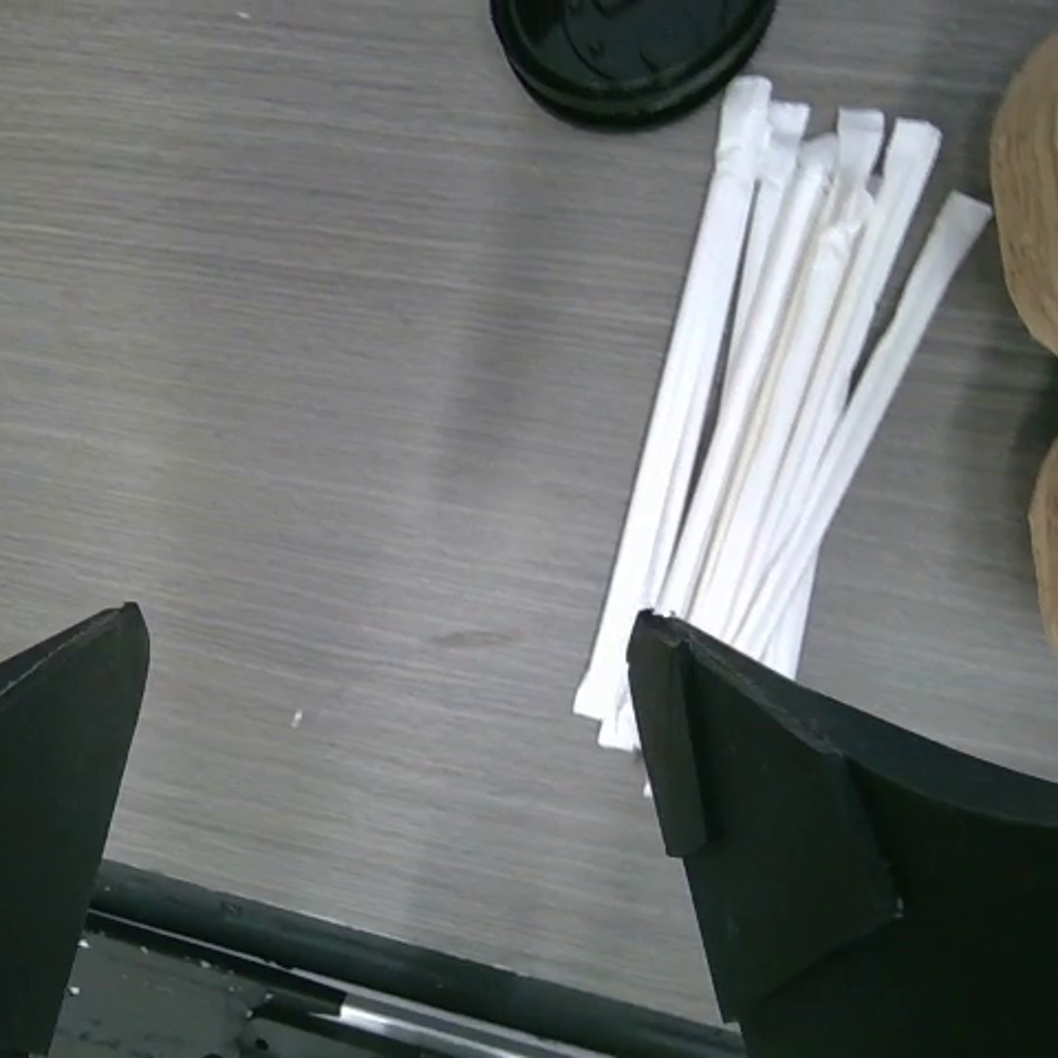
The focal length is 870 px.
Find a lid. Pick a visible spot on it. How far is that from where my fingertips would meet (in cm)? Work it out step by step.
Where the fingertips would meet: at (388, 632), depth ~ 14.9 cm
Lid: at (629, 65), depth ~ 28.4 cm
Ahead = object depth - fingertip depth = 28.4 - 14.9 = 13.5 cm
Right of the fingertips ~ 7.7 cm
Down from the fingertips ~ -17.2 cm
Straight-line distance = sqrt(ahead**2 + right**2 + down**2) = sqrt(13.5**2 + 7.7**2 + (-17.2)**2) = 23.2 cm
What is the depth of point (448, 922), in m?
0.384
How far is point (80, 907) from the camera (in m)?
0.122
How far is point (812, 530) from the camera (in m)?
0.314
